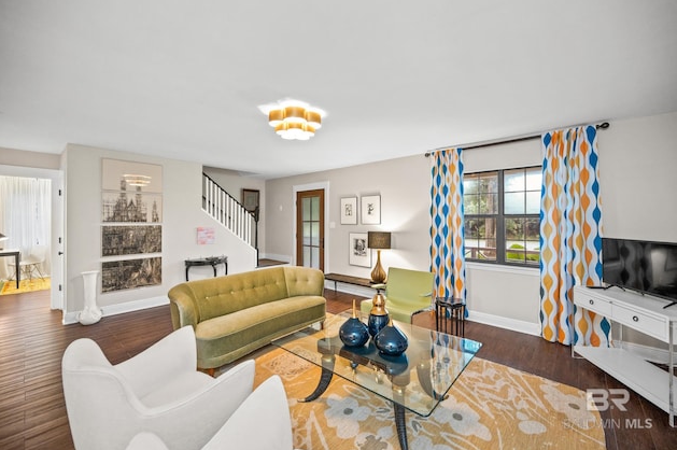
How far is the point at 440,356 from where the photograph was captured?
87.7 inches

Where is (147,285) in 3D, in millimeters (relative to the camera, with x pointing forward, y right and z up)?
(4907, -3237, -1036)

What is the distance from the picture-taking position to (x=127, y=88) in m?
2.45

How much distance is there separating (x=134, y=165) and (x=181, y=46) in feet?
12.1

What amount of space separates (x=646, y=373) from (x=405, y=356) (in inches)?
85.6

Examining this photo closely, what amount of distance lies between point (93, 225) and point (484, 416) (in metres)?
5.51

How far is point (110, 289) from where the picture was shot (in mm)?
4520

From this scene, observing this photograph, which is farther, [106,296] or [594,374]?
[106,296]

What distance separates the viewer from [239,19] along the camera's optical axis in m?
1.60

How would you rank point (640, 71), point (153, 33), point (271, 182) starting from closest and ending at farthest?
point (153, 33) → point (640, 71) → point (271, 182)

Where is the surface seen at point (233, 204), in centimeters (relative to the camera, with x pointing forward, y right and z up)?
(618, -226, 45)

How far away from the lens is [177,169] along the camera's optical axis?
5201 mm

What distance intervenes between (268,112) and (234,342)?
2316 mm

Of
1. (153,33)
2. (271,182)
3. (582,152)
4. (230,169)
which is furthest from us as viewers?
(271,182)

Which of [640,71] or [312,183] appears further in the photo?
[312,183]

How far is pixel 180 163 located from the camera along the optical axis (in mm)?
5244

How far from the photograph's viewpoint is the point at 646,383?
230cm

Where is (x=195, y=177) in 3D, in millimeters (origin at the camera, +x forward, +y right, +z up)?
(5426, -2692, 900)

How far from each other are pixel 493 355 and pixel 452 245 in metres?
1.60

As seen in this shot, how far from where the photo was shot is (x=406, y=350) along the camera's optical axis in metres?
2.30

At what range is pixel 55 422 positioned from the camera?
7.03ft

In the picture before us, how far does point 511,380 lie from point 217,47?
11.7 feet
